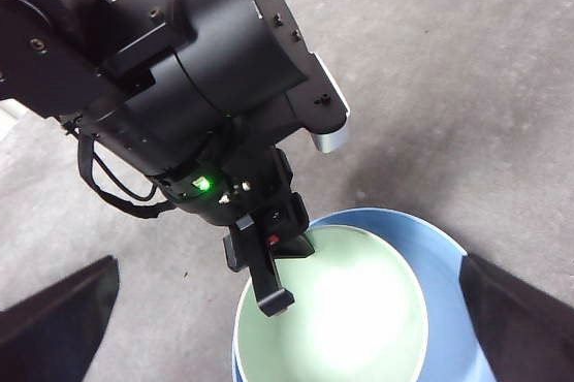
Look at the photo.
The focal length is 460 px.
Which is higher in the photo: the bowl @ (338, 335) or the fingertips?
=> The fingertips.
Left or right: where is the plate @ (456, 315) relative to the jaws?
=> Right.
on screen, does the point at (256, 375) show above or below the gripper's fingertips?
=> Below.
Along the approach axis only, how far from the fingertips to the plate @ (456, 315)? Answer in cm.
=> 16.7 centimeters.
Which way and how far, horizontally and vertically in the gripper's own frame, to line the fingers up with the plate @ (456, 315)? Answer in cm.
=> Right by 12.0 centimeters, down by 15.5 centimeters.
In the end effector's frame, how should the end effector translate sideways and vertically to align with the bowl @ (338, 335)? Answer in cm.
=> Right by 3.6 centimeters, down by 17.4 centimeters.
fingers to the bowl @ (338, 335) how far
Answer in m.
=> 0.245 meters.
